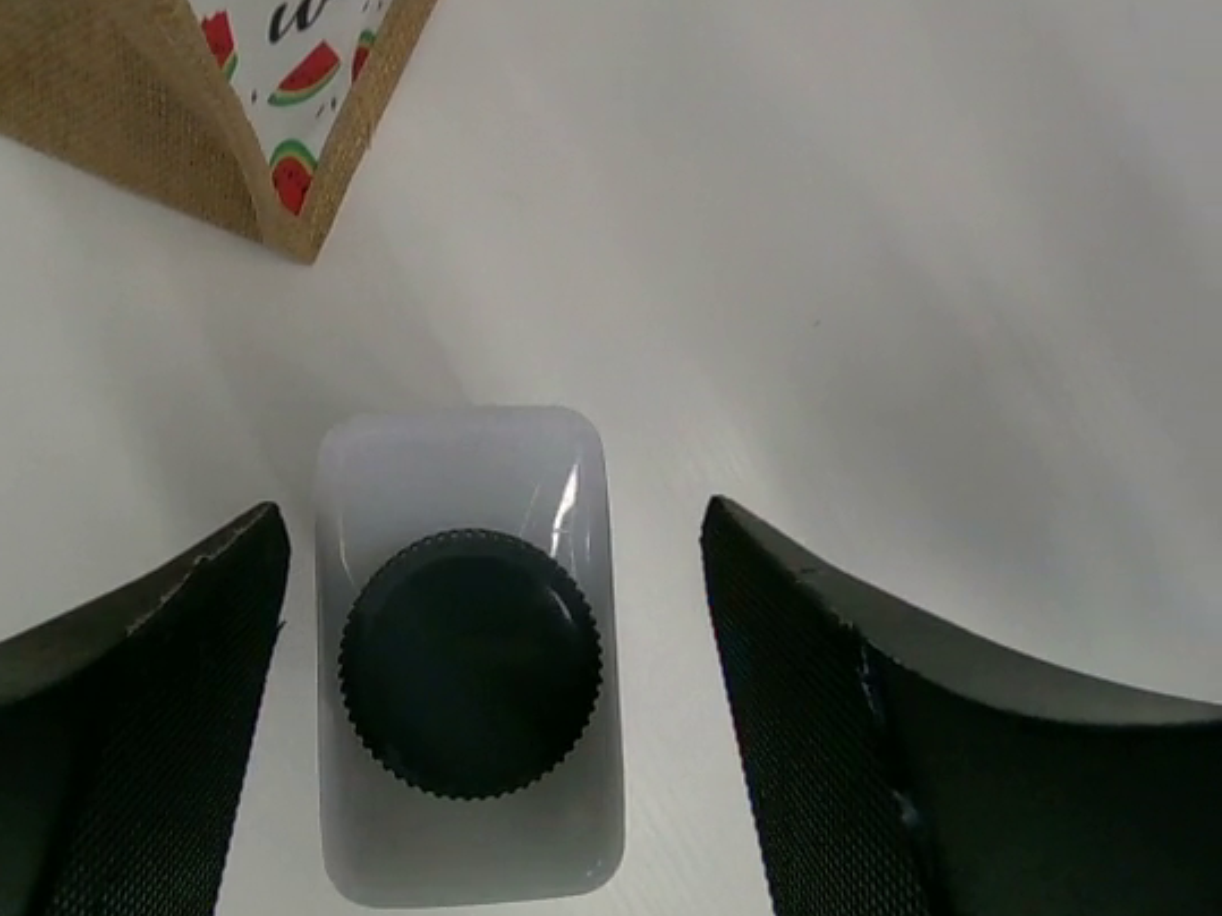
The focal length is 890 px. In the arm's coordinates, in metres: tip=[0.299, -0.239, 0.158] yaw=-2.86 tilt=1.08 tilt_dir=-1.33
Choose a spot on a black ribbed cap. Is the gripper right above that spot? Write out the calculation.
Black ribbed cap: at (470, 649)
Spot straight below the gripper: (493, 522)
Gap right in the image ≈ -0.005 m
Gap up in the image ≈ -0.019 m
Image right, in the arm's axes = (cos(yaw), sin(yaw)) = (cos(-2.86), sin(-2.86)) = (-0.961, -0.278)
Image up, in the arm's axes = (-sin(yaw), cos(yaw)) = (0.278, -0.961)
Move = gap right × image right + gap up × image up = -0.005 × (-0.961, -0.278) + (-0.019) × (0.278, -0.961) = (0.000, 0.020) m
Goal = tip + move = (0.299, -0.239) + (0.000, 0.020) = (0.299, -0.219) m
Length of the move = √(0.000² + 0.020²) = 0.02000 m
Lined up (within 0.02 m)? 0.02000 ≥ 0.02, so no
